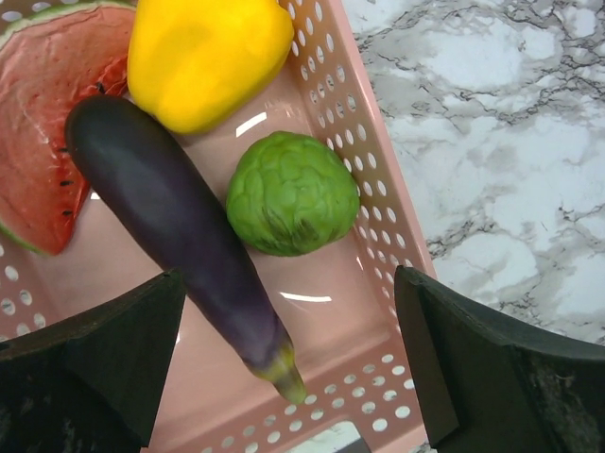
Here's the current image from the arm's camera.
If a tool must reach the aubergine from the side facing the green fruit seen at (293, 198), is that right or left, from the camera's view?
Right.

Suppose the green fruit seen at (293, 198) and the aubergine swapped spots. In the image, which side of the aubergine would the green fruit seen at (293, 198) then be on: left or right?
Left.

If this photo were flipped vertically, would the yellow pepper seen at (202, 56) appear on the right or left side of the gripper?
Left.

